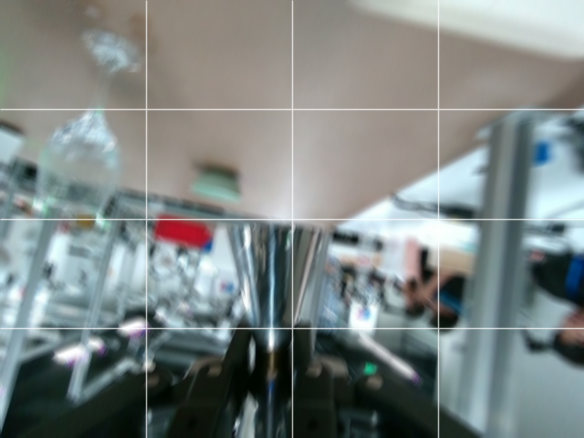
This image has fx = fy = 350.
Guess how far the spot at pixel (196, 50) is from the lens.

approximately 39.0 cm

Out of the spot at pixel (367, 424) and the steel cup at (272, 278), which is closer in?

the spot at pixel (367, 424)

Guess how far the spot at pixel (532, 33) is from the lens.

approximately 28.0 cm

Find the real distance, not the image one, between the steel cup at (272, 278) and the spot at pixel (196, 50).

approximately 35.1 cm

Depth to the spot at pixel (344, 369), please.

approximately 12.2 cm

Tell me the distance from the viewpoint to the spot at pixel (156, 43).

approximately 39.0 cm

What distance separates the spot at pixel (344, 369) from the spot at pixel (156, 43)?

approximately 40.4 cm

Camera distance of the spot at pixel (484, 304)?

approximately 36.6 cm

